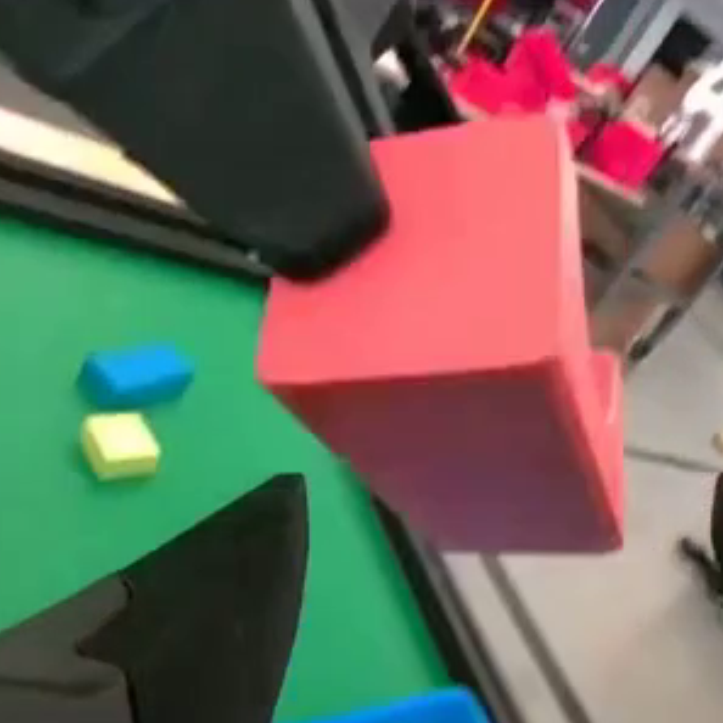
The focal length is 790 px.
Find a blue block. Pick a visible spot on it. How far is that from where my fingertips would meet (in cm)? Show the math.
Where the fingertips would meet: at (508, 501), depth: about 10.9 cm
Blue block: at (132, 378), depth: about 44.4 cm
Forward = object depth - fingertip depth = 44.4 - 10.9 = 33.5 cm
Right of the fingertips: about -18.1 cm
Down from the fingertips: about -1.2 cm
Straight-line distance = sqrt(forward^2 + right^2 + down^2) = sqrt(33.5^2 + (-18.1)^2 + (-1.2)^2) = 38.1 cm
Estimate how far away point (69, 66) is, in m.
0.086
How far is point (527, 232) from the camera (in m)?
0.079
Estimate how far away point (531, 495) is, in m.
0.106
